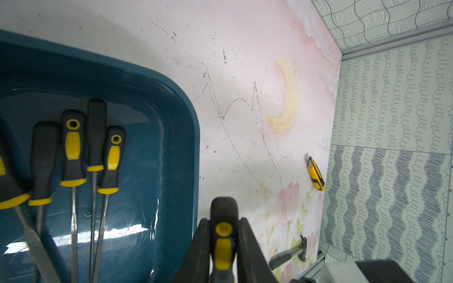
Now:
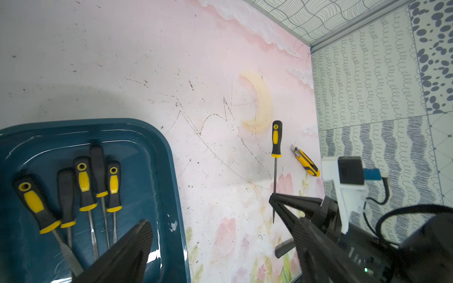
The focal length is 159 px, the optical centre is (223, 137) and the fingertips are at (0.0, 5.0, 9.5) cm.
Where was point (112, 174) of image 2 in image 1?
[113, 144]
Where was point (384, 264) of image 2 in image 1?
out of view
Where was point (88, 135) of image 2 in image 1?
[90, 82]
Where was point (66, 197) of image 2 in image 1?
[42, 163]
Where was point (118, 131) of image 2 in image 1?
[130, 88]
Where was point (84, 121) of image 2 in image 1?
[88, 54]
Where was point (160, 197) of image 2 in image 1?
[167, 184]
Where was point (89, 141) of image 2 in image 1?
[89, 91]
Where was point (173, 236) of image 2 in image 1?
[177, 235]
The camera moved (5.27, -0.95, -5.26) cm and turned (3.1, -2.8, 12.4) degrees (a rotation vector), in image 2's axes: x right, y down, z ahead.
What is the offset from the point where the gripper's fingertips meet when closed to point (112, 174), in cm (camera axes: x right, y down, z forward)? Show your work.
In image 1: (113, 144)
Lens distortion: small
Without the rotation = (113, 144) rotated by (-3.1, 2.8, -12.4) degrees = (128, 174)
Disparity in x = 128 − 112 = 16 px
Pixels from centre = 128 − 223 = -95 px
Depth = (focal length × move right − pixels from centre × move ahead) ÷ disparity = (159 × 5.27 − (-95) × (-5.26)) ÷ 16 = (837.93 − 499.7) ÷ 16 = 338.23 ÷ 16 = 21.1 cm
Right of the camera ≈ -14.7 cm
Down from the camera ≈ 4.6 cm
Offset = (right, down, depth) − fingertips = (-14.7, 4.6, 21.1) − (0.0, 5.0, 9.5) = (-14.7, -0.4, 11.6) cm
Between the fingers? no
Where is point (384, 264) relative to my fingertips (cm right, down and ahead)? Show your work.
In image 1: out of view, so can't triangulate
Depth by eye ≈ 18.7 cm
Right of the camera ≈ 19.1 cm
Down from the camera ≈ 13.9 cm
Offset = (right, down, depth) − fingertips = (19.1, 13.9, 18.7) − (0.0, 5.0, 9.5) = (19.1, 8.9, 9.2) cm
Between the fingers? no
